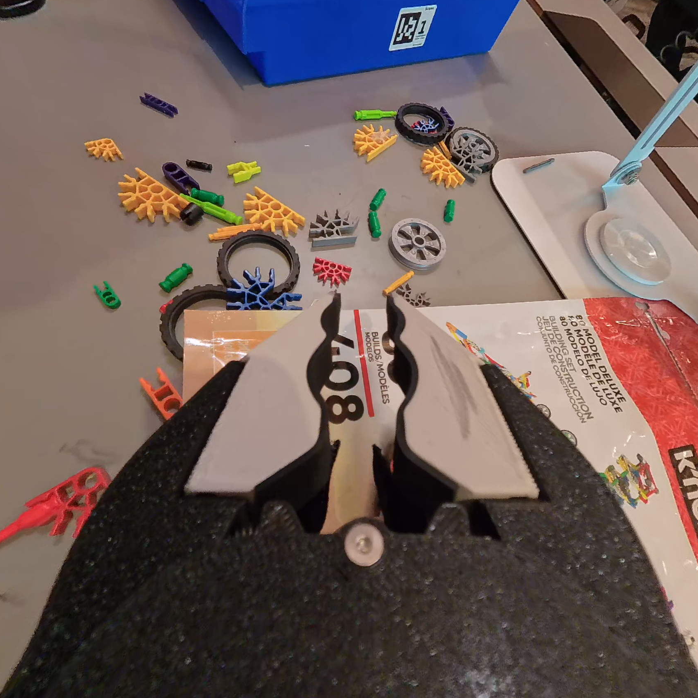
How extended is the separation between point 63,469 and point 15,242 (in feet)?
0.387

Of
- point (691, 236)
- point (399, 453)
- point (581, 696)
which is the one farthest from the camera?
point (691, 236)

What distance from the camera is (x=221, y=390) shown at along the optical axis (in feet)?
0.288

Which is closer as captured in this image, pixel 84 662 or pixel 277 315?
pixel 84 662

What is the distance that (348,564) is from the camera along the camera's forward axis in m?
0.051

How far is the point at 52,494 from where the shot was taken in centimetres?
13.5

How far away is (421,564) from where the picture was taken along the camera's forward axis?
50 mm

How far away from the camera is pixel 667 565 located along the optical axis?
166mm

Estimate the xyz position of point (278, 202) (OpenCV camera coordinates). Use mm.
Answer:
(-44, -91, 204)

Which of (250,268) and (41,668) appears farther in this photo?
(250,268)

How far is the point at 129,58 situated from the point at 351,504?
32.6 cm

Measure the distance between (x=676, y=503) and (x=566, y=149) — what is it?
303 millimetres

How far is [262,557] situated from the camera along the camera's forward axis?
5.2cm

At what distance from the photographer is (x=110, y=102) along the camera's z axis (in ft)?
0.706

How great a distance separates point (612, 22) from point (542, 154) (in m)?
0.398

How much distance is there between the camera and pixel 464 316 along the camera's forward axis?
19.9 cm

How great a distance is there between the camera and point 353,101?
26.4 centimetres

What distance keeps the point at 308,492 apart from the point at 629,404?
215 millimetres

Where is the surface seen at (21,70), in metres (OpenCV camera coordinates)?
(-0.205, -0.176, 0.210)

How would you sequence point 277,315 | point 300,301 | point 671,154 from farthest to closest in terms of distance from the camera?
point 671,154, point 300,301, point 277,315

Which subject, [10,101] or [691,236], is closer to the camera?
[10,101]

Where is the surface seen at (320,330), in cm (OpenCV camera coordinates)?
(-0.9, -0.6, 10.9)

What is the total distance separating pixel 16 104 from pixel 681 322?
1.517 ft
